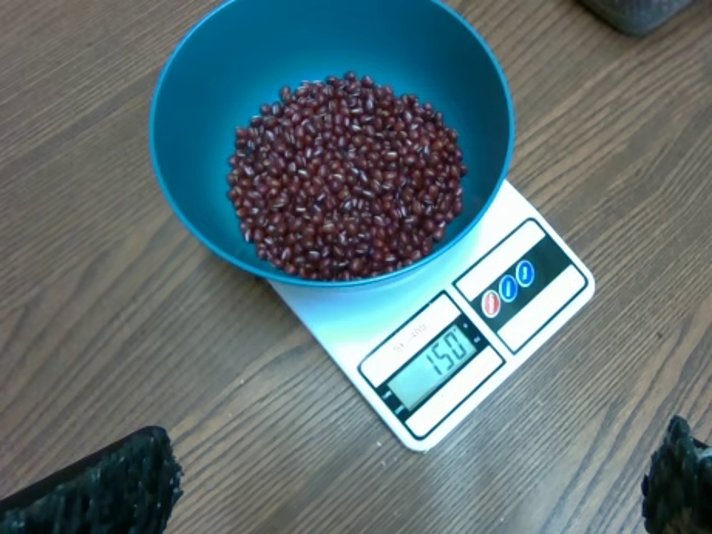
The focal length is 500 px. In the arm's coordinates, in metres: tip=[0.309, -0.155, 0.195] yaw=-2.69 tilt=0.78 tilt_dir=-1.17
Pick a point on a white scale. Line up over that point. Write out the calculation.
White scale: at (428, 334)
Going straight down, the gripper lands at: (402, 449)
Gap right in the image ≈ 0.014 m
Gap up in the image ≈ 0.062 m
Image right, in the arm's axes = (cos(yaw), sin(yaw)) = (cos(-2.69), sin(-2.69)) = (-0.900, -0.436)
Image up, in the arm's axes = (-sin(yaw), cos(yaw)) = (0.436, -0.900)
Move = gap right × image right + gap up × image up = 0.014 × (-0.900, -0.436) + 0.062 × (0.436, -0.900) = (0.014, -0.062) m
Goal = tip + move = (0.309, -0.155) + (0.014, -0.062) = (0.323, -0.217) m
Length of the move = √(0.014² + (-0.062)²) = 0.064 m
Lined up before the move (within 0.02 m)? 0.064 ≥ 0.02, so no
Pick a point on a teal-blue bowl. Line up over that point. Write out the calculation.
Teal-blue bowl: at (267, 45)
Going straight down, the gripper lands at: (402, 449)
Gap right in the image ≈ -0.080 m
Gap up in the image ≈ 0.208 m
Image right, in the arm's axes = (cos(yaw), sin(yaw)) = (cos(-2.69), sin(-2.69)) = (-0.900, -0.436)
Image up, in the arm's axes = (-sin(yaw), cos(yaw)) = (0.436, -0.900)
Move = gap right × image right + gap up × image up = -0.080 × (-0.900, -0.436) + 0.208 × (0.436, -0.900) = (0.163, -0.152) m
Goal = tip + move = (0.309, -0.155) + (0.163, -0.152) = (0.472, -0.307) m
Length of the move = √(0.163² + (-0.152)²) = 0.223 m
Lined up before the move (within 0.02 m)? 0.223 ≥ 0.02, so no
